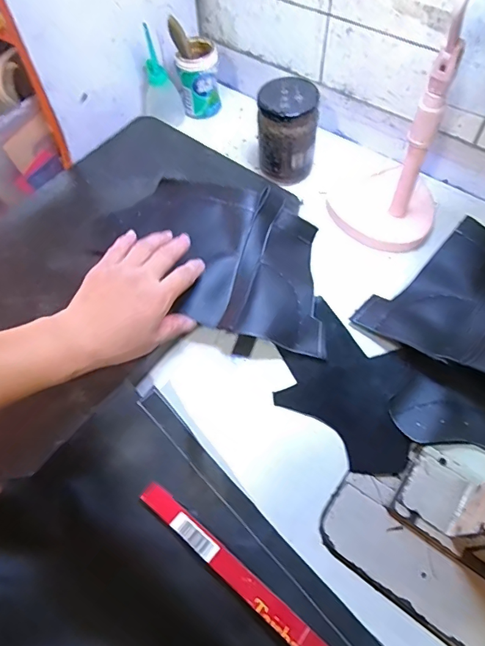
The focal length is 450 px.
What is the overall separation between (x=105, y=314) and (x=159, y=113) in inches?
14.56

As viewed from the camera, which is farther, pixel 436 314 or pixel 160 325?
pixel 436 314

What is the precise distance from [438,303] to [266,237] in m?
0.18

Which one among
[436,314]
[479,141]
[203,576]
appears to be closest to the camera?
[203,576]

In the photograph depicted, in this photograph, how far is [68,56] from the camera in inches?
19.06

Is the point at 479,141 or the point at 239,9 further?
the point at 239,9

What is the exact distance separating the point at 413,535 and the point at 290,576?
102 mm

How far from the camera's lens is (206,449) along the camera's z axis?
39.4cm

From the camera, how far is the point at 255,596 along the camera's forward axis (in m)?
0.34

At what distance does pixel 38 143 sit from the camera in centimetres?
53.6

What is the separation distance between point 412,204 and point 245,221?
0.19m

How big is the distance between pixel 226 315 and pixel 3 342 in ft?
0.64

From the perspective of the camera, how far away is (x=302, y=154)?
509 millimetres

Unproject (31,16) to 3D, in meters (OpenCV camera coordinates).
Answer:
(-0.201, -0.292, 0.434)

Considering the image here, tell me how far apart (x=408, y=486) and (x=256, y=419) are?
138 millimetres

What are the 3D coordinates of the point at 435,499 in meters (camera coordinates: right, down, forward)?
(0.154, 0.141, 0.363)

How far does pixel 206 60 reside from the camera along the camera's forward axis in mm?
556

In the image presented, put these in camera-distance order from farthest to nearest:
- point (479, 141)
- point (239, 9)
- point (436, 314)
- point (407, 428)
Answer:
point (239, 9) → point (479, 141) → point (436, 314) → point (407, 428)

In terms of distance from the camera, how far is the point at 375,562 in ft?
1.15

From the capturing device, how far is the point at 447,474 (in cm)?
37.1

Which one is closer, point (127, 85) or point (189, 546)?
point (189, 546)

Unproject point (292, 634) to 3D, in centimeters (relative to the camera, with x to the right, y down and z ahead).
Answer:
(3.6, 22.0, 32.2)

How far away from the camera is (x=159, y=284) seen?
1.245 feet
